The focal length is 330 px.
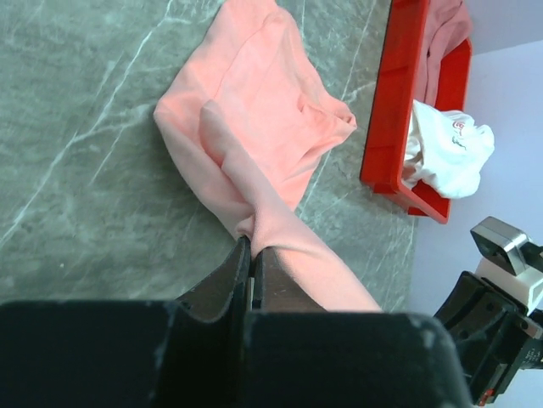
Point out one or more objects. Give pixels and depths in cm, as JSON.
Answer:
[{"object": "cloth", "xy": [254, 93], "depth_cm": 38.0}, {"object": "bin", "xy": [386, 102], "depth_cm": 58.3}]

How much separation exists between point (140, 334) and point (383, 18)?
2.388ft

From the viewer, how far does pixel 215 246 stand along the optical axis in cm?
37.4

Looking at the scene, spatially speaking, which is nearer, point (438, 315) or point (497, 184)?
point (438, 315)

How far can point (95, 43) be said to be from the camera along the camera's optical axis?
0.272 m

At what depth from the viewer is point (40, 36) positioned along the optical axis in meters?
0.245

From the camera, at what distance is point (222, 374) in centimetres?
6.2

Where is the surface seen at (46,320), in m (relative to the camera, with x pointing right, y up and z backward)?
(-0.023, -0.012, -0.033)

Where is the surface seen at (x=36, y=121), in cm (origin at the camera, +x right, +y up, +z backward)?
(-17.6, 6.4, -24.6)

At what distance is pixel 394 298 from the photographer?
0.733m

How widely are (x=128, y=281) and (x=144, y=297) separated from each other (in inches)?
0.92

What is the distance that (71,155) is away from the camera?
265 mm

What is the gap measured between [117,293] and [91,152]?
0.414 ft

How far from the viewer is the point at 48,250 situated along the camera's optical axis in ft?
0.845

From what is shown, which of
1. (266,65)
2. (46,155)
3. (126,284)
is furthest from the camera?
(266,65)

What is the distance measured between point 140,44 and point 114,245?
182 mm

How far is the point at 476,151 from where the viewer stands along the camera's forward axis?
0.664 metres

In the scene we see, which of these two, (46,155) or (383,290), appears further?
(383,290)
